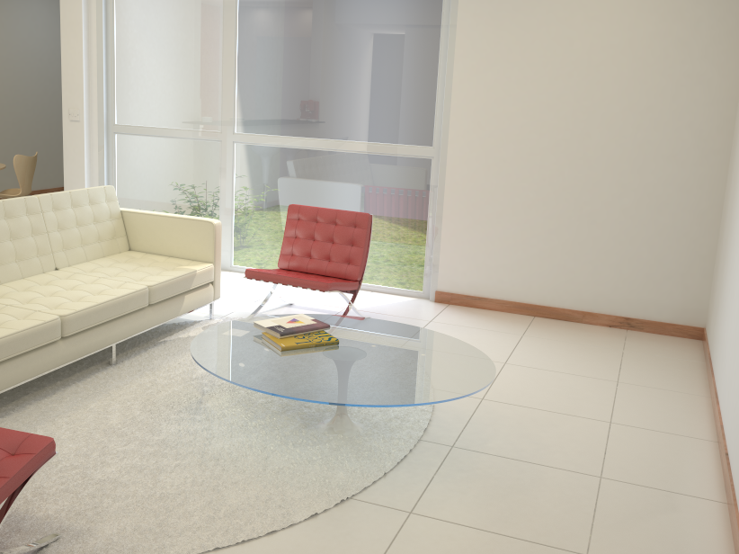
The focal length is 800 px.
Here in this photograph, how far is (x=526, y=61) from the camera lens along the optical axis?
605 centimetres

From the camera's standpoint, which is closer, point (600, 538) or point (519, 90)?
point (600, 538)

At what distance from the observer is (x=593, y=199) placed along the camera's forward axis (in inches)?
239

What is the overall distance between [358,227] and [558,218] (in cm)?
158

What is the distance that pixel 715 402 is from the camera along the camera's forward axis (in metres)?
4.56

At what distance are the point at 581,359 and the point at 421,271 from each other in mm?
1763

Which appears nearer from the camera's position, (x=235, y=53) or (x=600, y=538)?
(x=600, y=538)

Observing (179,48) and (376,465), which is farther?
(179,48)

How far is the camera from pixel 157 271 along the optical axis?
5.32 metres

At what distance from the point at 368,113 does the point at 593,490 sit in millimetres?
3946

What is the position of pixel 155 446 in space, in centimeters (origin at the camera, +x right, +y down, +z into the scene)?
(-100, 79, 372)

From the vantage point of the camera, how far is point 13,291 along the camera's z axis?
4585 mm

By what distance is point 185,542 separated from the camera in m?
2.96

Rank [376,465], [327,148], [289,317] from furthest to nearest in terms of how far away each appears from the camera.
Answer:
[327,148]
[289,317]
[376,465]

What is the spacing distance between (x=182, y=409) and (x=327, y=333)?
85 cm

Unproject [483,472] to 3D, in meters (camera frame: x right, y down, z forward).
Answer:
(0.52, 0.89, 3.69)

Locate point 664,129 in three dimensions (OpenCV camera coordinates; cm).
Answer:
(214, -107, 581)

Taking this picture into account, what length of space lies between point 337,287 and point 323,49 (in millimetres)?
2293

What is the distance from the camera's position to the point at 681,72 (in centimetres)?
571

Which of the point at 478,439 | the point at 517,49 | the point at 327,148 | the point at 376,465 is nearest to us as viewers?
the point at 376,465

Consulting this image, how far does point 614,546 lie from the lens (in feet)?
10.3

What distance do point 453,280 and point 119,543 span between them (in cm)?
411

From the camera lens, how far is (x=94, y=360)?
15.8 ft
